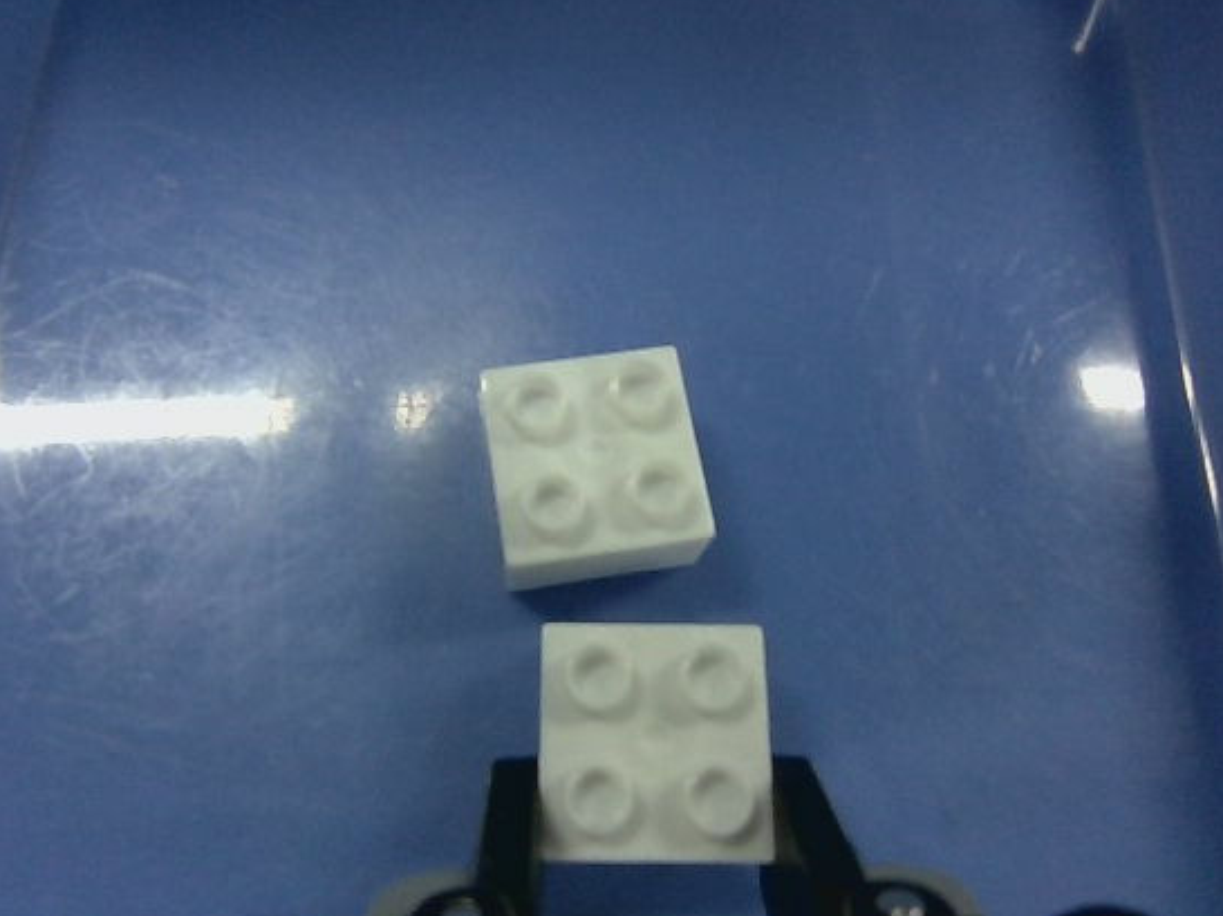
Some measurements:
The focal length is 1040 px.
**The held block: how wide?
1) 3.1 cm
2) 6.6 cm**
1

